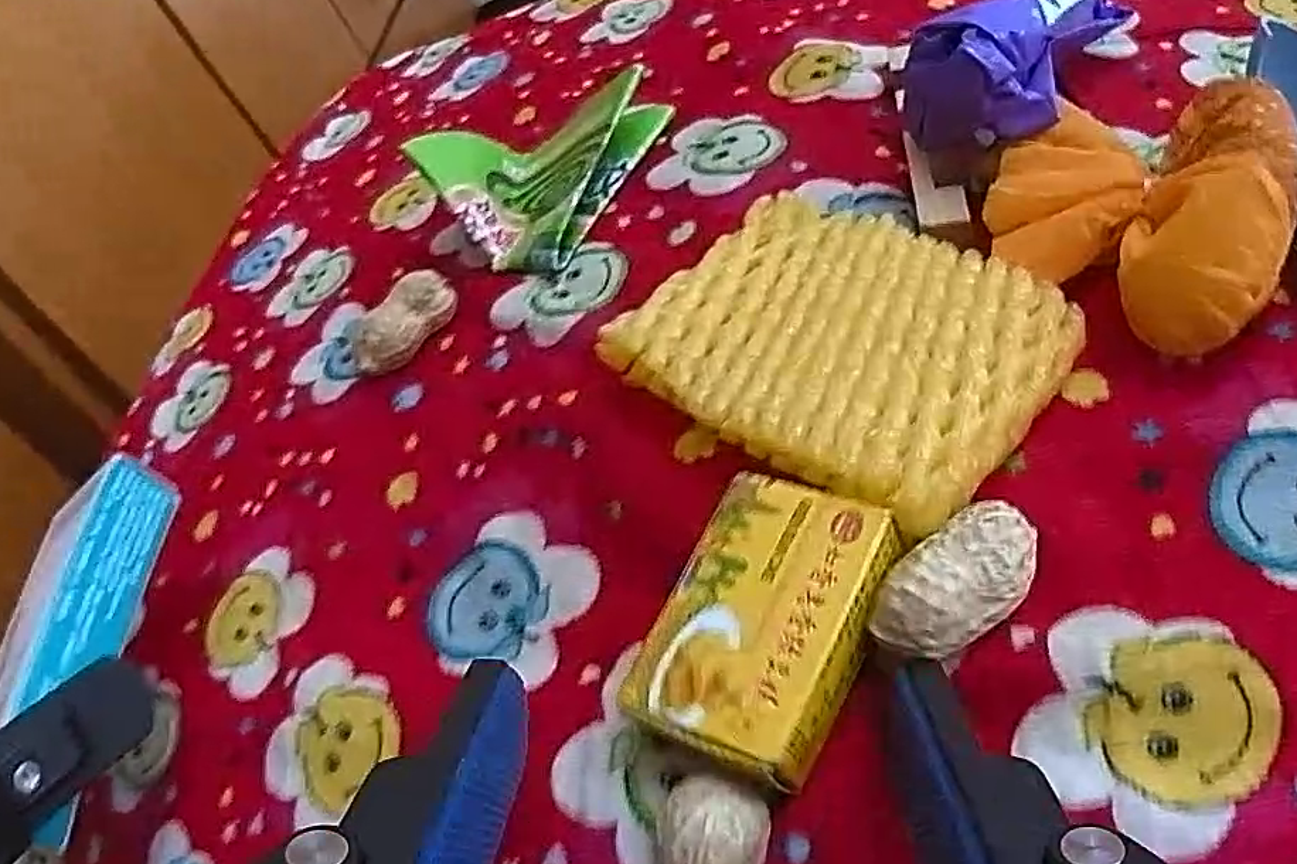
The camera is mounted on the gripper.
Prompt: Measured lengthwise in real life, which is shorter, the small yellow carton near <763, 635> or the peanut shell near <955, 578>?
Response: the peanut shell

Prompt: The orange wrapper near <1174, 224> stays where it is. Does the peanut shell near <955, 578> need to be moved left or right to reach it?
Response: right

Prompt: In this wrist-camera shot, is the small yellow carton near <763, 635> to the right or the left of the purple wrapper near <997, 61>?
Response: left

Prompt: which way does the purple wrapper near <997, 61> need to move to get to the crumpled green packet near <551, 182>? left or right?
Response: left

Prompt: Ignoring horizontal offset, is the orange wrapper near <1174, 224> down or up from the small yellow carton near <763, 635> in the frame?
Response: up

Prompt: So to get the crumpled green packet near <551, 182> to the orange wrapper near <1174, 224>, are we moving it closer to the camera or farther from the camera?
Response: closer

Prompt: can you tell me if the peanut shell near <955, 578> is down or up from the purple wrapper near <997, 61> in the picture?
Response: down

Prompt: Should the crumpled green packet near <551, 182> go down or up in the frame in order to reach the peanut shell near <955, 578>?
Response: down

